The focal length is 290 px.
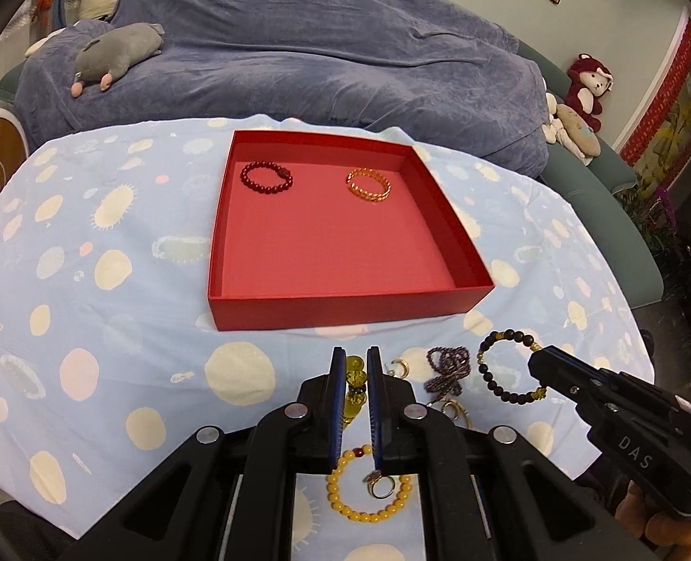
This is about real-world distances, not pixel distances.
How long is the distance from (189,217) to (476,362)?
0.33 m

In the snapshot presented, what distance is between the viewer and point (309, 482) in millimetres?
164

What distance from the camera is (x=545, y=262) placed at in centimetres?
37.5

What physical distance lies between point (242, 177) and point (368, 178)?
0.17m

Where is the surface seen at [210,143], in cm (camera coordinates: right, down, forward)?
(-19.6, -19.8, 35.3)

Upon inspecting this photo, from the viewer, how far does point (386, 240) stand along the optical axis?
1.031 ft

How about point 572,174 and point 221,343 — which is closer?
point 221,343

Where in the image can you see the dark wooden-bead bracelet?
[510,367]

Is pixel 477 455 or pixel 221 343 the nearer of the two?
pixel 477 455

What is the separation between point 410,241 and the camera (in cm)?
32.2

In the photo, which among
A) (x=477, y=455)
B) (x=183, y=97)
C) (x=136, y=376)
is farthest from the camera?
(x=183, y=97)

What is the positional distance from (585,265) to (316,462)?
0.60m

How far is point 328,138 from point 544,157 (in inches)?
46.94

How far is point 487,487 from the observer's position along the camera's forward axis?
57 millimetres

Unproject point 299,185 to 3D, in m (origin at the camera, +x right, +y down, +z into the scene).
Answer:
(-0.056, -0.114, 0.334)

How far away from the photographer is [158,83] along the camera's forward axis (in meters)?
0.60

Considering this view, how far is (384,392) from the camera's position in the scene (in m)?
0.09

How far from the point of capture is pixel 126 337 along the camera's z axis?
0.604 feet
